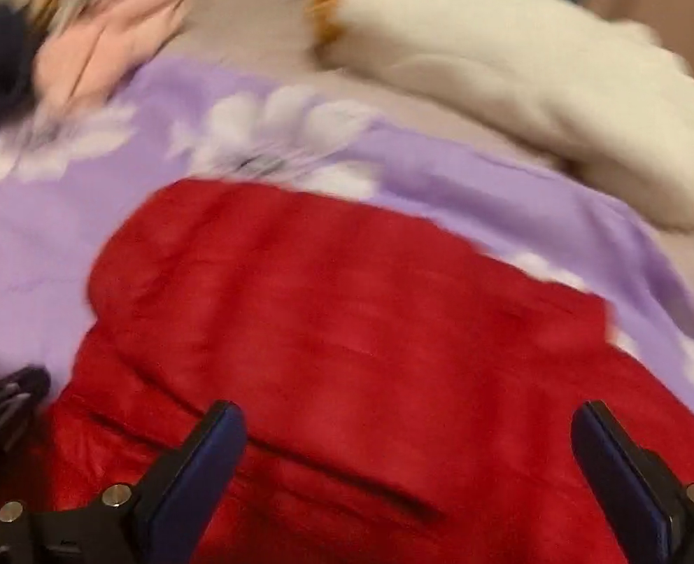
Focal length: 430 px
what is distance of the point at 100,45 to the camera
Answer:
Roughly 44.7 cm.
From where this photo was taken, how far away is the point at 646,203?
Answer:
Roughly 40.5 cm.
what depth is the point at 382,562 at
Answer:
Roughly 15.7 cm.
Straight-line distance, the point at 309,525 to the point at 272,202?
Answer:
Roughly 19.9 cm.
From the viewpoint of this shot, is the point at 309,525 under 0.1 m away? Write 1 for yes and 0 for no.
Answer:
0
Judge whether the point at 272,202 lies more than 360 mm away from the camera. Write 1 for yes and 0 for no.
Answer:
0
